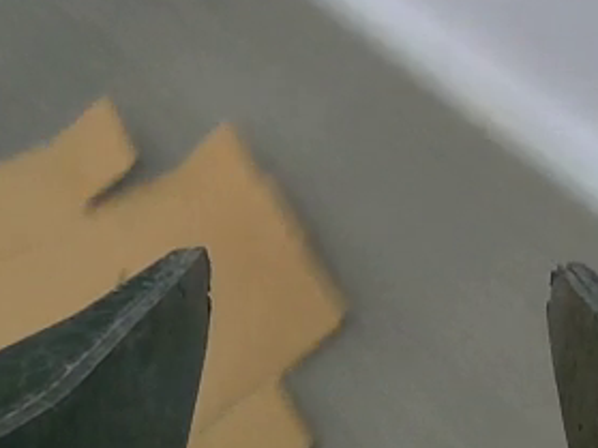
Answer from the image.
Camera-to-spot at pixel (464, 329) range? 57.2 cm
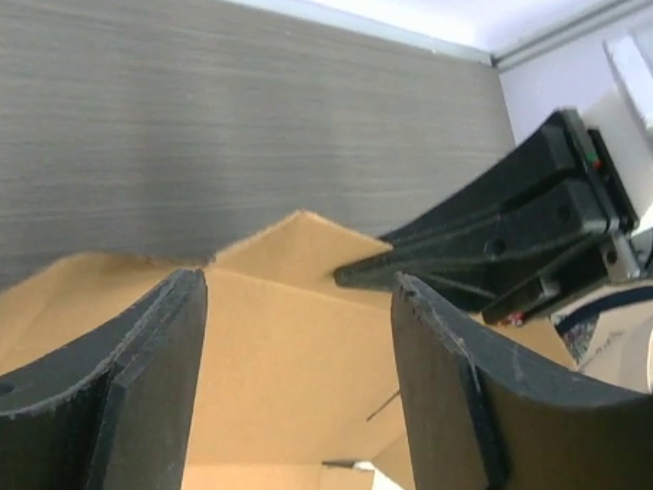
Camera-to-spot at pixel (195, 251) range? 47.2 cm
